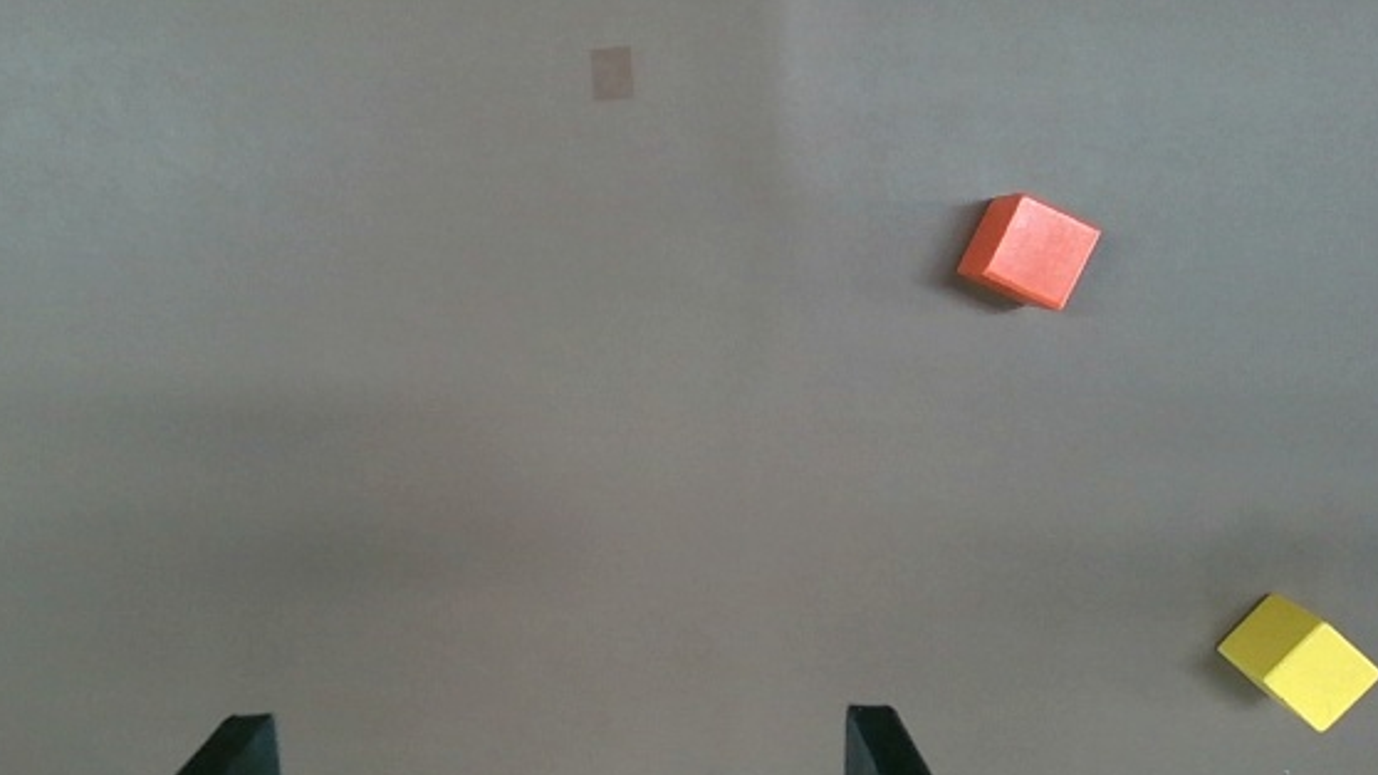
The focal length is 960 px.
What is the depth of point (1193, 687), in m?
0.60
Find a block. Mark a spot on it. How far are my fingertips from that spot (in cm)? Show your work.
Where the fingertips would meet: pixel (569, 728), depth ≈ 16.4 cm
Block: pixel (1282, 645), depth ≈ 55.9 cm
Forward = object depth - fingertip depth = 55.9 - 16.4 = 39.5 cm
Right of the fingertips ≈ 39.5 cm
Down from the fingertips ≈ 10.2 cm
Distance = sqrt(forward^2 + right^2 + down^2) = sqrt(39.5^2 + 39.5^2 + 10.2^2) = 56.8 cm
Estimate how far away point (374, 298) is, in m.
0.58
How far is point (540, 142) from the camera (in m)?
0.56
